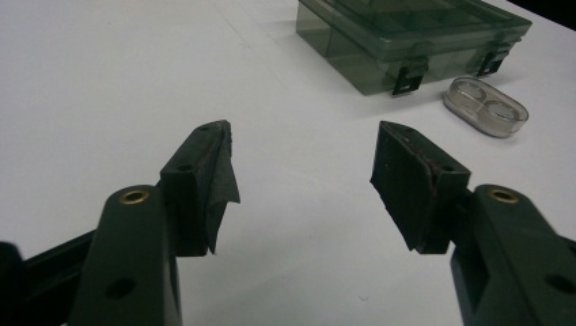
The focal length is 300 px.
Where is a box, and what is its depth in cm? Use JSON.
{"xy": [397, 44], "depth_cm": 21.7}
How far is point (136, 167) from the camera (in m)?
0.17
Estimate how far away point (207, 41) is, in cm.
27.6
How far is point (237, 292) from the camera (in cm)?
12.9
